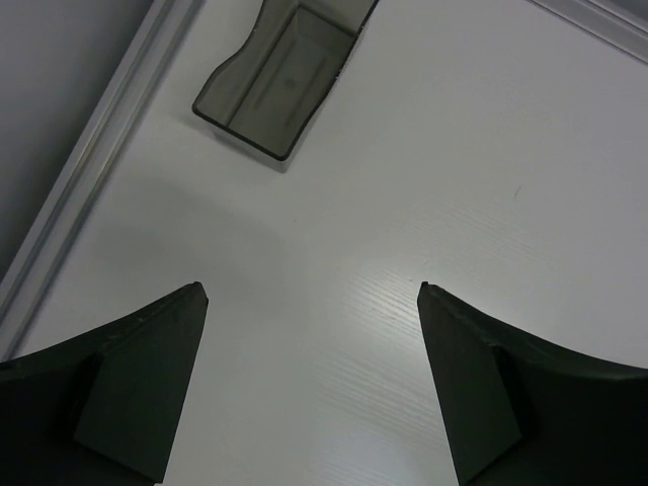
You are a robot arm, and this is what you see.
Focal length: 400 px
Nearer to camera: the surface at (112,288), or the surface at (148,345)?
the surface at (148,345)
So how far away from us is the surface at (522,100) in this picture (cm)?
around 37.9cm
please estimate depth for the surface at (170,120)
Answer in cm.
around 35.0cm
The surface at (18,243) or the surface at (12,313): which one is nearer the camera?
the surface at (12,313)
